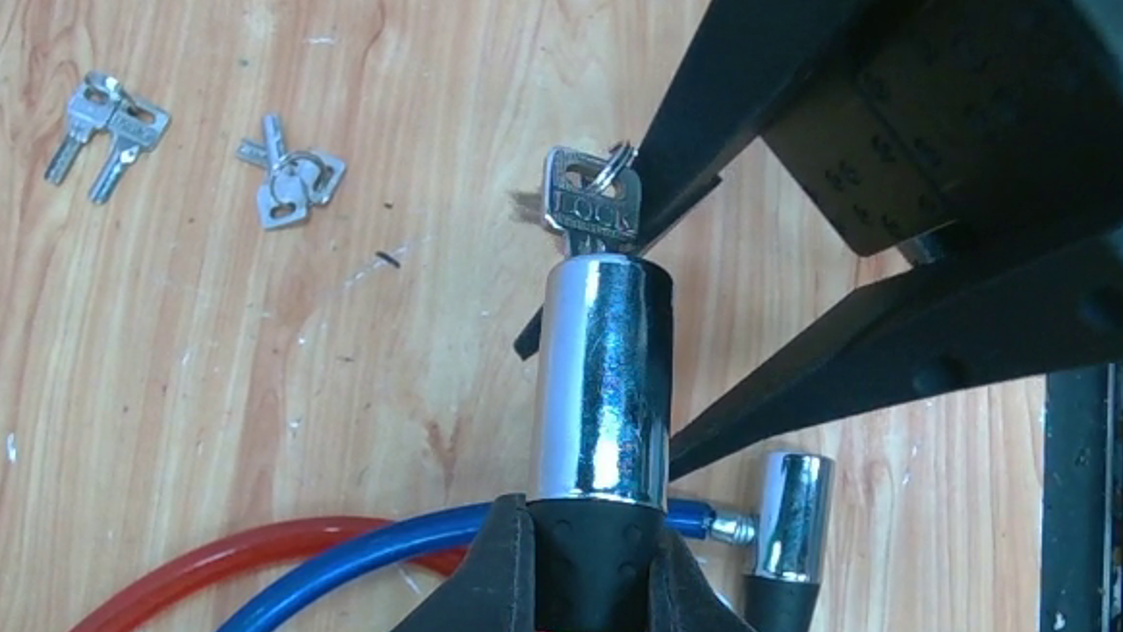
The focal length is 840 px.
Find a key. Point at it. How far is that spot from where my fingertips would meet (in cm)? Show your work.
Where the fingertips would meet: pixel (604, 538), depth ≈ 14.9 cm
Key: pixel (95, 101), depth ≈ 30.0 cm
Forward = object depth - fingertip depth = 30.0 - 14.9 = 15.1 cm
Right of the fingertips ≈ -18.6 cm
Down from the fingertips ≈ -13.9 cm
Total distance = √(forward² + right² + down²) = √(15.1² + (-18.6)² + (-13.9)²) = 27.7 cm
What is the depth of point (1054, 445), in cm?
28.5
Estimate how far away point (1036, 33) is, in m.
0.111
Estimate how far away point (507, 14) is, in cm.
30.7
